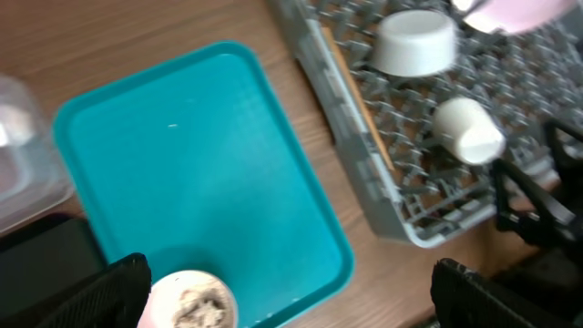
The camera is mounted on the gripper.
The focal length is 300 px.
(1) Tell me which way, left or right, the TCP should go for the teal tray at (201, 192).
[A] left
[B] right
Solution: [A]
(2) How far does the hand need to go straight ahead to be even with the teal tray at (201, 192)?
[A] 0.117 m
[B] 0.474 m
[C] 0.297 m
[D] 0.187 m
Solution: [C]
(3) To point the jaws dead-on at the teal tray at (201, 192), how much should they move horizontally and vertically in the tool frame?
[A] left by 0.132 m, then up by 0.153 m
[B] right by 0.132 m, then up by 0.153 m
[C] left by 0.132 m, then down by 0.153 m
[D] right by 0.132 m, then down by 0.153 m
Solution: [C]
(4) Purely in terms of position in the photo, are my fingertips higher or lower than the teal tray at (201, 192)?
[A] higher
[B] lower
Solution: [B]
